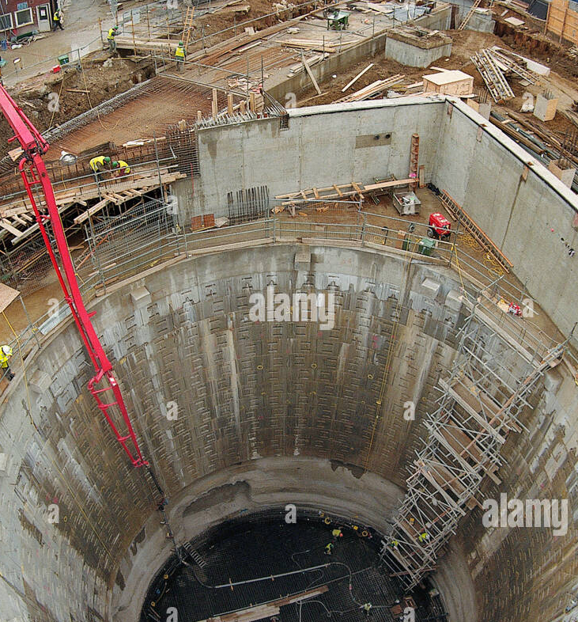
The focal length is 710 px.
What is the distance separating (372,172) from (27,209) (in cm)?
1250

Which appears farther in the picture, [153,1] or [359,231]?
[153,1]

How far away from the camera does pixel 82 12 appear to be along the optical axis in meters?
39.0

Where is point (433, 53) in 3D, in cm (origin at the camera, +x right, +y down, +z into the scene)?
(629, -1116, 3139)

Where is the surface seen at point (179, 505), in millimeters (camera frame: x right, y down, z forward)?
(-4178, 7442, 26771)

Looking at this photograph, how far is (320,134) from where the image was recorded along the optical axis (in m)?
25.7

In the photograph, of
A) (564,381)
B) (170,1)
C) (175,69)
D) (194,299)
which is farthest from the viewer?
(170,1)

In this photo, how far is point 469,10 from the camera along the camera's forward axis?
3668 cm

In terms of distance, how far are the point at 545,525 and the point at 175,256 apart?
47.1ft

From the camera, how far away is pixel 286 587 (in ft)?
82.3

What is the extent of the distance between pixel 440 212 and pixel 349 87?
704 centimetres

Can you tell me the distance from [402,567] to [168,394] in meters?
10.7

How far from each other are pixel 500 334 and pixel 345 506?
10.1 meters

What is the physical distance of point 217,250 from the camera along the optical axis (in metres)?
24.2

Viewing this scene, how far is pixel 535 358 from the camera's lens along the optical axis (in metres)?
21.3

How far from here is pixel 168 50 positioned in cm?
3153

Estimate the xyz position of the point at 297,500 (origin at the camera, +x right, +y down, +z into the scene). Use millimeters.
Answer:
(349, 7692, 28353)

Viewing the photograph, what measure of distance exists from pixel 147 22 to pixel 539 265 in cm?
2339

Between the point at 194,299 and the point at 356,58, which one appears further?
the point at 356,58

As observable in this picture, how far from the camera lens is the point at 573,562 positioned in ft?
60.8

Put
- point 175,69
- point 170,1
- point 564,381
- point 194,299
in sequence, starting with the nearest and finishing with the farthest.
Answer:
point 564,381 < point 194,299 < point 175,69 < point 170,1

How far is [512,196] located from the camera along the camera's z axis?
22981mm

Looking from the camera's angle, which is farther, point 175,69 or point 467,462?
point 175,69
